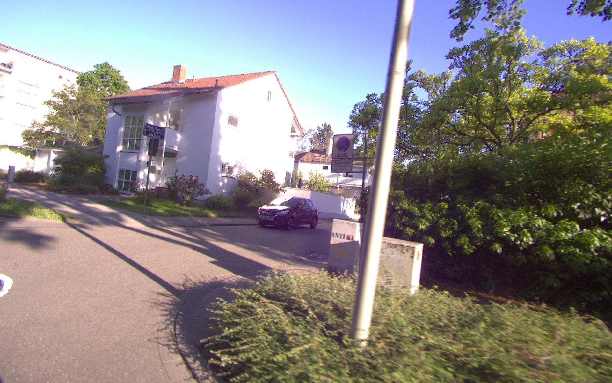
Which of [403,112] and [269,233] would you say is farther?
[269,233]

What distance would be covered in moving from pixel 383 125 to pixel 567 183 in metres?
4.80

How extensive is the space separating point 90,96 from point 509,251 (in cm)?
4432

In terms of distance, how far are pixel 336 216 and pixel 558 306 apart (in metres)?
21.4

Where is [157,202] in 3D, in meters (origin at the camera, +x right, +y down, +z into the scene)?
(-7.60, 0.12, 15.96)

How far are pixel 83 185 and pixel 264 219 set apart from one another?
35.2 feet

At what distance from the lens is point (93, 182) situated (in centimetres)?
1891

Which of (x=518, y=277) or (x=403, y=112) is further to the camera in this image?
(x=518, y=277)

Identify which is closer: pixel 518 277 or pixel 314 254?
pixel 518 277

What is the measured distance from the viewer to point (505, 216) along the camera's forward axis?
5.61 m

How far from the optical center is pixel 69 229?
8.07m

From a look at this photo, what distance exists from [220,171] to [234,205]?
2.96 metres

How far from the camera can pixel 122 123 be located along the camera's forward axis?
65.3 feet

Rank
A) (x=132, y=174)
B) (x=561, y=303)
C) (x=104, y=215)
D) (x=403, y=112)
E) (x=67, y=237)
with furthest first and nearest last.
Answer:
(x=132, y=174), (x=104, y=215), (x=67, y=237), (x=561, y=303), (x=403, y=112)

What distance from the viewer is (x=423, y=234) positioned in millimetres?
6449

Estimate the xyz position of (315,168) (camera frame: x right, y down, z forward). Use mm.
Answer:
(1144, -4369, 45870)

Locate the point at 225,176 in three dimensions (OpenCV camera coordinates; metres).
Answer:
(-4.98, -1.39, 19.19)

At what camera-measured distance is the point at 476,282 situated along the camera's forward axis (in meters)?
6.16

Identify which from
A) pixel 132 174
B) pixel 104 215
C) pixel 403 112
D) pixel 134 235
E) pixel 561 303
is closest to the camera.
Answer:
pixel 403 112

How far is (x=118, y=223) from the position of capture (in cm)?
988

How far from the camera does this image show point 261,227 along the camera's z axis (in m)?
14.5

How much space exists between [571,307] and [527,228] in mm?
1443

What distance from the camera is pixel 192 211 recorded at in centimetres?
1462
